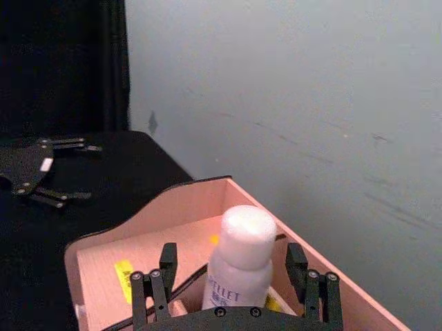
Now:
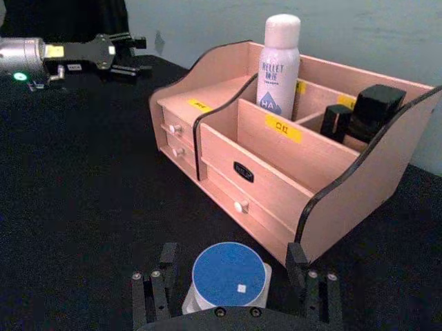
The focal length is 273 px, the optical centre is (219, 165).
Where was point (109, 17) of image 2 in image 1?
[109, 88]
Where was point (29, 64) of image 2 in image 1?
out of view
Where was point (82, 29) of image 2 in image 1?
[78, 96]
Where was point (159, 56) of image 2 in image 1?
[152, 137]
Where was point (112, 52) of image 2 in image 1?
[45, 168]
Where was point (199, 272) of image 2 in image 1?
out of view
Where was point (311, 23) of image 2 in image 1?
[310, 166]
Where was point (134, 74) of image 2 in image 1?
[61, 204]
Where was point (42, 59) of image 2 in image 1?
out of view
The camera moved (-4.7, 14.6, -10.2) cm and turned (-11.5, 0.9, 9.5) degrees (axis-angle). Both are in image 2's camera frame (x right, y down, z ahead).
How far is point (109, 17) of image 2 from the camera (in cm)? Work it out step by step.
Same point in image 1: (109, 88)
Lens distortion: small
With the camera's turn undone = (109, 88) rotated by (11.5, -0.9, -9.5) degrees = (79, 46)
Shift in x = 79 − 109 = -30 px
Pixels from centre = 79 − 219 = -140 px
Depth = (focal length × move right − pixels from centre × move ahead) / shift = (273 × (-4.7) − (-140) × (-10.2)) / (-30) = (-1283.1 − 1428) / (-30) = -2711.1 / (-30) = 90.4 cm
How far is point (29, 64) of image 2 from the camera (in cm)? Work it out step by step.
Same point in image 1: out of view, so can't triangulate
Estimated depth ≈ 37.5 cm
